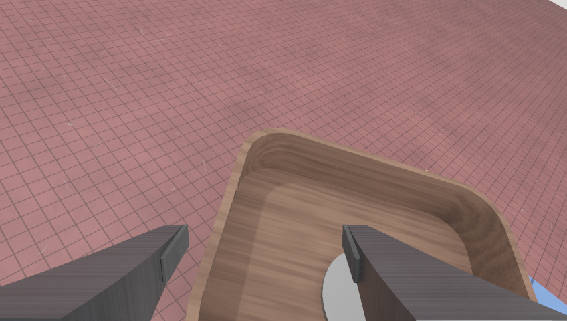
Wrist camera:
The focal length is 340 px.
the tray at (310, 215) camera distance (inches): 11
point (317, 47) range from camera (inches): 19
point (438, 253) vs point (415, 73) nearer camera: point (438, 253)
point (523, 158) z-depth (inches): 17
